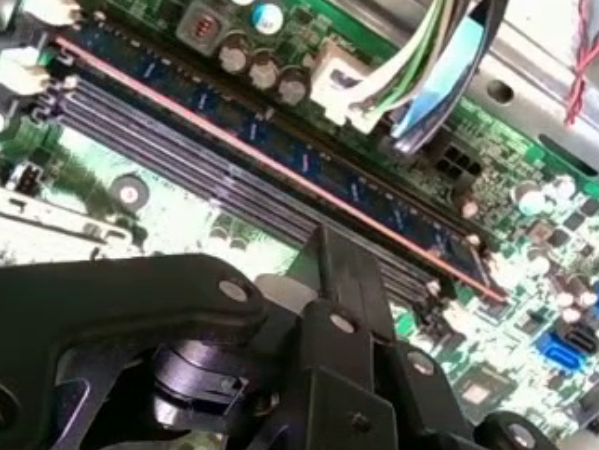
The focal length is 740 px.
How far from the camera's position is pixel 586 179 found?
9.21 inches

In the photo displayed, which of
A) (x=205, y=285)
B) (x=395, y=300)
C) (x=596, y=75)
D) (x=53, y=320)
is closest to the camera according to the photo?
(x=53, y=320)

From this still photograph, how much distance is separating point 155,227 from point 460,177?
9.6 cm

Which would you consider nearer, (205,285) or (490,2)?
(205,285)

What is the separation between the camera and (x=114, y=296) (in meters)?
0.096

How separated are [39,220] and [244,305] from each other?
0.131m

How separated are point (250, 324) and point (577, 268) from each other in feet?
0.562

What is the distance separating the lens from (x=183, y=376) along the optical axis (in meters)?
0.105

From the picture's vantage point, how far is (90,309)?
3.56 inches

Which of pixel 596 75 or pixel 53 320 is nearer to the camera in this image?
pixel 53 320

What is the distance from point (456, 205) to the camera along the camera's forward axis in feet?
0.744

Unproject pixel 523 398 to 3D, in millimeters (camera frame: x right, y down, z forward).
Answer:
(86, 67, 276)

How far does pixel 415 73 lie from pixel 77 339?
109mm

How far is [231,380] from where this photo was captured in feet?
0.354

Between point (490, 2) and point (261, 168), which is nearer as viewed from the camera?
point (490, 2)

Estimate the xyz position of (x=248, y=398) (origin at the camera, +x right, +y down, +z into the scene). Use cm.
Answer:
(-0.8, 2.6, 11.0)

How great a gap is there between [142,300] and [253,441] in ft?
0.086

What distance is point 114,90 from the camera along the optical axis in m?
0.212

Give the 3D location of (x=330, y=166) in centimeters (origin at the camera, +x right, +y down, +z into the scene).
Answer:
(0.9, -1.6, 20.8)

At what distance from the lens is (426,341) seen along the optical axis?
0.851ft

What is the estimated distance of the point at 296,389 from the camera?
0.317ft

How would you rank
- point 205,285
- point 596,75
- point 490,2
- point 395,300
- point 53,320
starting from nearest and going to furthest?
point 53,320, point 205,285, point 490,2, point 596,75, point 395,300

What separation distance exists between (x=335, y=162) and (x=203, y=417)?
11.9cm
